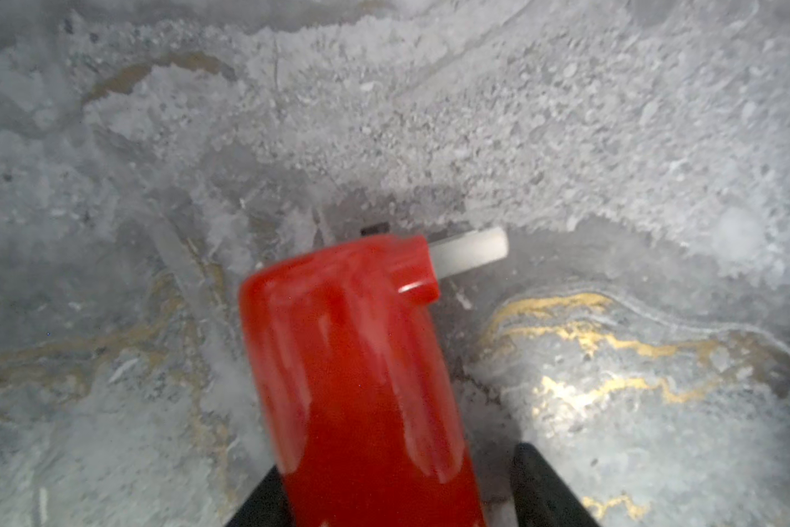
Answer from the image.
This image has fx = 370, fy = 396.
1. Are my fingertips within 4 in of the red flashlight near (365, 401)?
Yes
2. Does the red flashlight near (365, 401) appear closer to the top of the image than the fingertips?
Yes
